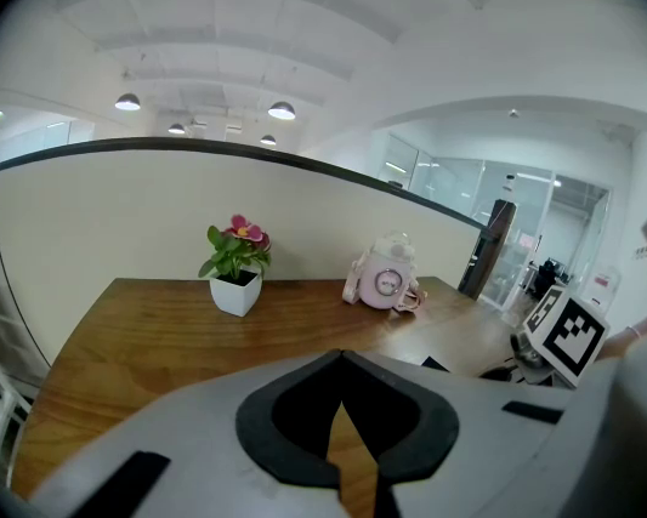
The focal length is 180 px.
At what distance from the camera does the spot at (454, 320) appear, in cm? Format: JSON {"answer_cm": 38.5}
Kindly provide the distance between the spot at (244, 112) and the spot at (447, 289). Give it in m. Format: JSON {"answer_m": 5.803}
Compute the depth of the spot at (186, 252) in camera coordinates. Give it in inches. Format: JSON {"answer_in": 12.7}
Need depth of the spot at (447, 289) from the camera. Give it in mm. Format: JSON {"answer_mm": 568}
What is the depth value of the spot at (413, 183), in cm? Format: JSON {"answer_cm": 344.0}
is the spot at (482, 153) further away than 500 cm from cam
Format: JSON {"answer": false}
